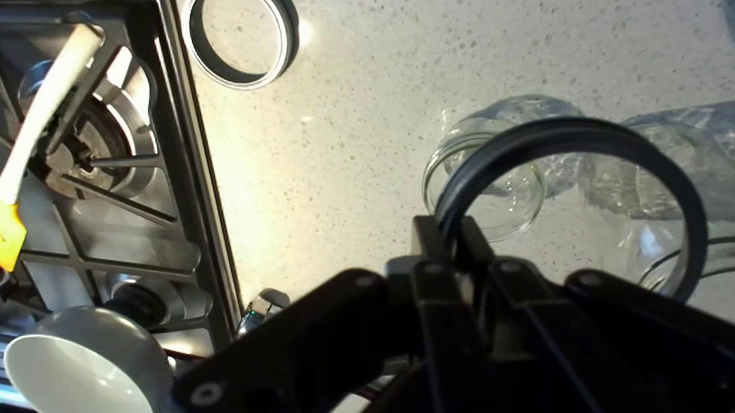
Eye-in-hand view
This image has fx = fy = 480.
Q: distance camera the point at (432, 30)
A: ~34.6 cm
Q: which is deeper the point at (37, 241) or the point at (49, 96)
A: the point at (37, 241)
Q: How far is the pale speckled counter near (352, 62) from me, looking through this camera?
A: ~36.9 cm
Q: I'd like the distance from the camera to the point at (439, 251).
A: ~14.1 cm
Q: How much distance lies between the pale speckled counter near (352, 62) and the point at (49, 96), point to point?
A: ~25.6 cm
